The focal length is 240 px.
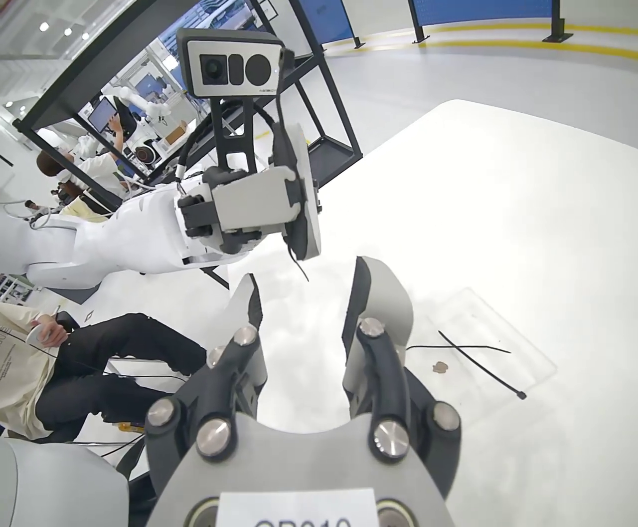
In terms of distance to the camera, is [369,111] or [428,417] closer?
[428,417]

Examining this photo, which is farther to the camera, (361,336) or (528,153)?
(528,153)

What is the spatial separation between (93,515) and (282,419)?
32.5 cm

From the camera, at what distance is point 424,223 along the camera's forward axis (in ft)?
1.120

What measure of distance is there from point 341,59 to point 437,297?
15.202 ft

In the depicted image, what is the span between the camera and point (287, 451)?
0.198ft

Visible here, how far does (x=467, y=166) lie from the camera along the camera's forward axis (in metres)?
0.360

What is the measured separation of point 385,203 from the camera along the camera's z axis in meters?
0.403

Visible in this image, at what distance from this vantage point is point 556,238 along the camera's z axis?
0.798 ft

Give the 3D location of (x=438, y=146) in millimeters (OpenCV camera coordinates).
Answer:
(246, -225, 418)

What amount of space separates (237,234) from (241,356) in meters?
0.103

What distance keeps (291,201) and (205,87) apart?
0.090 m

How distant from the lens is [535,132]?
33.2 cm

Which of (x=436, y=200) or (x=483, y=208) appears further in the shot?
(x=436, y=200)

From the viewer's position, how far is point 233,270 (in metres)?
0.524

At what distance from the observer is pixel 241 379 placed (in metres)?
0.079

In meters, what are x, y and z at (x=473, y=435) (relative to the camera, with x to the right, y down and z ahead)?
(0.144, 0.139, 0.196)
